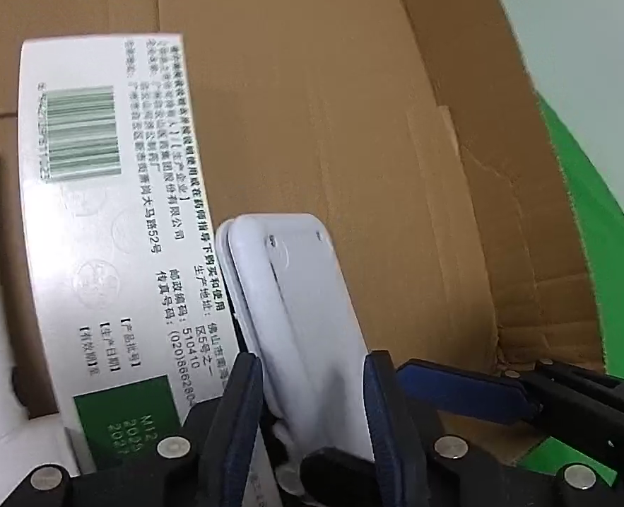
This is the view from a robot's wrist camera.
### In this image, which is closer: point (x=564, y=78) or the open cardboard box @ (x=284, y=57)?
The open cardboard box @ (x=284, y=57).

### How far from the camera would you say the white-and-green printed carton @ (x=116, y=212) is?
Around 11.9 centimeters.

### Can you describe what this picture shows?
Black gripper fingers reach around a smooth white object beside a printed carton inside a cardboard box.

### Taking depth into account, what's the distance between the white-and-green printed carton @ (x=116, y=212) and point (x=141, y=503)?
Around 8.4 centimeters.

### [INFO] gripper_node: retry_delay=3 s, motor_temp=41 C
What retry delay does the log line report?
The log line reports a retry delay of 3 s.

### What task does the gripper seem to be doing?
Picking an item from a box

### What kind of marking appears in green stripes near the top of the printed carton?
A barcode

